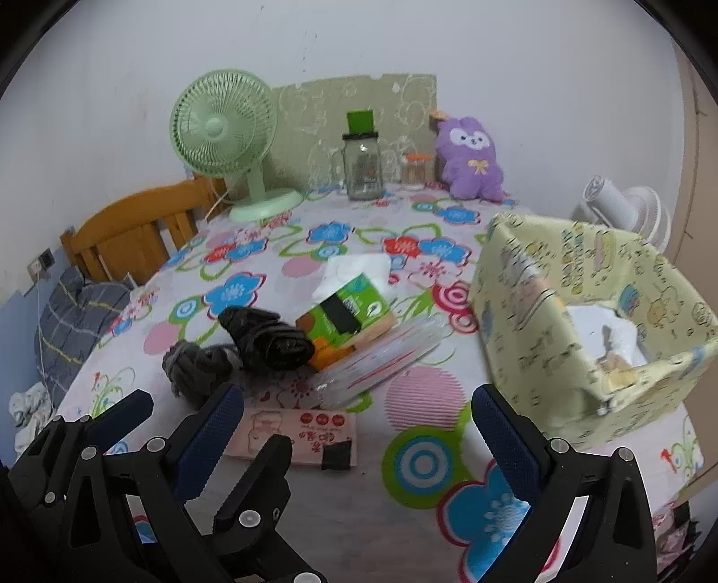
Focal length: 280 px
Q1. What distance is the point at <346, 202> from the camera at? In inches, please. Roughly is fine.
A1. Approx. 21 in.

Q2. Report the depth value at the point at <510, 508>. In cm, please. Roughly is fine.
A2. Approx. 11 cm.

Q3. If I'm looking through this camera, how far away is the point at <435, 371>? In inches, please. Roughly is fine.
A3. Approx. 8 in.

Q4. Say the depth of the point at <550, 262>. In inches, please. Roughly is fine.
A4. Approx. 8 in.

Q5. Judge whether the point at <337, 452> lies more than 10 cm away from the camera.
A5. Yes.

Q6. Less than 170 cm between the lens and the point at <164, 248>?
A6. Yes.

